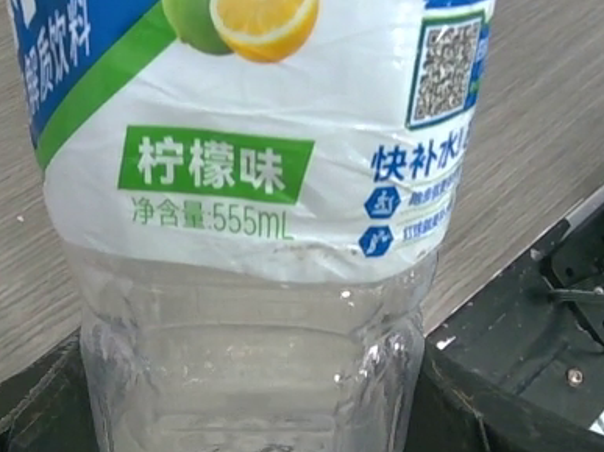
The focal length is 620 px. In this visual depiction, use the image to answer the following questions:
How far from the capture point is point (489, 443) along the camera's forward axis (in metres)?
0.079

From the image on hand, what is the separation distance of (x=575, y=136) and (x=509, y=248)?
0.107m

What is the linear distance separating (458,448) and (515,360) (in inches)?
11.84

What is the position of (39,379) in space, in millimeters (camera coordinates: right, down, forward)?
(-45, 27, 102)

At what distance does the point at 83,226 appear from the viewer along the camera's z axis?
0.272 feet

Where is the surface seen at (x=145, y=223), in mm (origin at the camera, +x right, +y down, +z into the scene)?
(-21, 0, 81)

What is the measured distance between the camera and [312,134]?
2.98 inches

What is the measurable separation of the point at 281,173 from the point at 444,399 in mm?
47

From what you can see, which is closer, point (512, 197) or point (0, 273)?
point (0, 273)

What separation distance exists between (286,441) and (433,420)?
2.5cm

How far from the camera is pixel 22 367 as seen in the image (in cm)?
27.1

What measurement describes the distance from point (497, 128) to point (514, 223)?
6.5 cm

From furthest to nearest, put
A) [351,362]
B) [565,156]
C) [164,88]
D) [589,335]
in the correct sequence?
[565,156], [589,335], [351,362], [164,88]

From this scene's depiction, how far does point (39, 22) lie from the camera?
0.073 metres

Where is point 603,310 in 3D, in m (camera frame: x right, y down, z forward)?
(0.190, 0.054, 0.394)

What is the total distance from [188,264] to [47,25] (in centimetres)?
3.5

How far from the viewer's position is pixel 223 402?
0.098 m

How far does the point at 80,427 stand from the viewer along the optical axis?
4.26 inches

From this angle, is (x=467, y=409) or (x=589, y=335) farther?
(x=589, y=335)

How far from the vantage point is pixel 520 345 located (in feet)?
1.221

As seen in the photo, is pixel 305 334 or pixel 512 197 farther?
pixel 512 197

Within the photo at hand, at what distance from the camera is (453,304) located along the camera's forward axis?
0.365 m

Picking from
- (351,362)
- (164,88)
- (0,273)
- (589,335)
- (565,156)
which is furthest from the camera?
(565,156)
